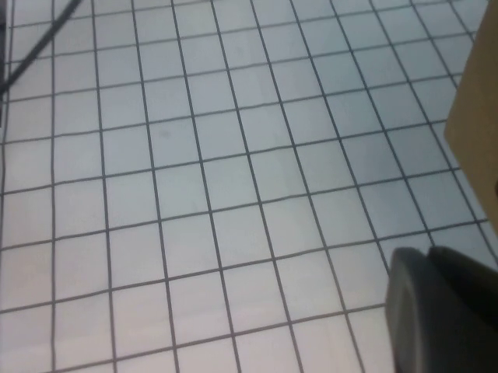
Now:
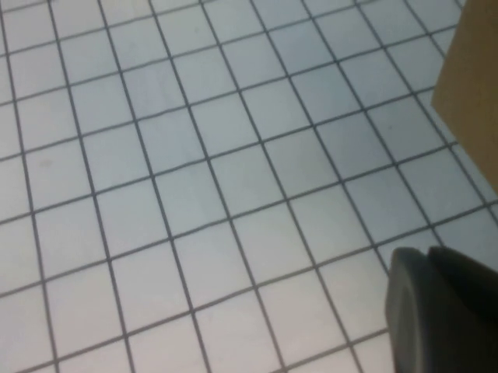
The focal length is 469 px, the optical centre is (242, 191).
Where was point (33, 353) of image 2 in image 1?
[152, 275]
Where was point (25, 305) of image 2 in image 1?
[148, 237]
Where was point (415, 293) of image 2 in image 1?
on the gripper
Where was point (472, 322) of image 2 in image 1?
on the gripper
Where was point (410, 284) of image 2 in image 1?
on the gripper
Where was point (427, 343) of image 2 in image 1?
on the gripper
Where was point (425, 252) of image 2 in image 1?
on the gripper
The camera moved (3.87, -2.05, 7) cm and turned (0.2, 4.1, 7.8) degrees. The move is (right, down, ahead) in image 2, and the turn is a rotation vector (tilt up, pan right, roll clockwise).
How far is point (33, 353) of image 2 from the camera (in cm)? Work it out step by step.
Same point in image 1: (152, 275)
Lens distortion: small
Without the rotation = (152, 275) rotated by (-0.2, -4.1, -7.8) degrees = (129, 292)
Shift in x = 129 - 33 = 96 px
Pixels from centre = 129 - 242 = -113 px
Depth = (focal length * move right - pixels from centre * move ahead) / shift = (469 * 3.87 - (-113) * 7) / 96 = (1815.03 - (-791)) / 96 = 2606.03 / 96 = 27.1 cm
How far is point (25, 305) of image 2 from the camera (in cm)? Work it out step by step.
Same point in image 1: (148, 237)
Lens distortion: small
Without the rotation = (148, 237) rotated by (-0.2, -4.1, -7.8) degrees = (120, 254)
Shift in x = 120 - 25 = 95 px
Pixels from centre = 120 - 242 = -122 px
Depth = (focal length * move right - pixels from centre * move ahead) / shift = (469 * 3.87 - (-122) * 7) / 95 = (1815.03 - (-854)) / 95 = 2669.03 / 95 = 28.1 cm
